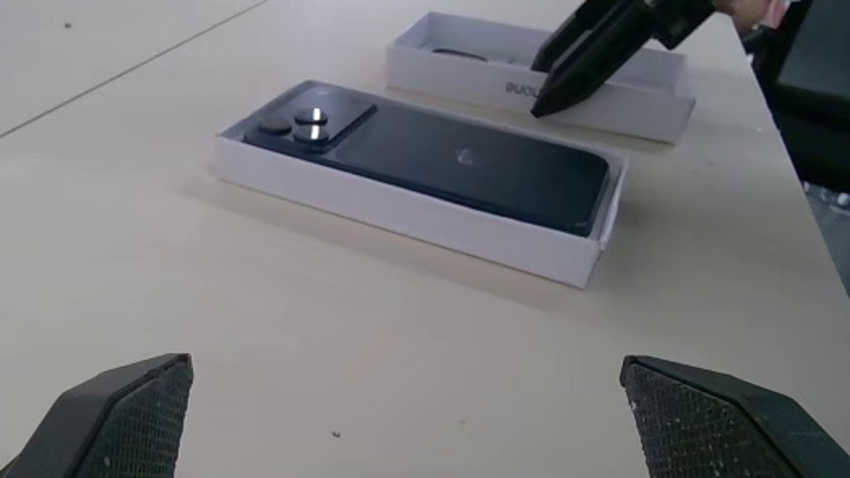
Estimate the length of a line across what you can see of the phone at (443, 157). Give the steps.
True size ≈ 16.0 cm
Opposite edges: (262, 110), (601, 198)
Apparent size = √((601 - 262)² + (198 - 110)²) = 350 px
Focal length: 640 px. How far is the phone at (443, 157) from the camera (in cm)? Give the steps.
Depth = focal length · true size / apparent size = 640 · 16.0 / 350 = 29.3 cm
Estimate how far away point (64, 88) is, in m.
0.361
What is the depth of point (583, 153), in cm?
28.8
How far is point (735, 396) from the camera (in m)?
0.077
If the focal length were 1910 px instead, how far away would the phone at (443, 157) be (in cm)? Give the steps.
Depth = focal length · true size / apparent size = 1910 · 16.0 / 350 = 87.3 cm
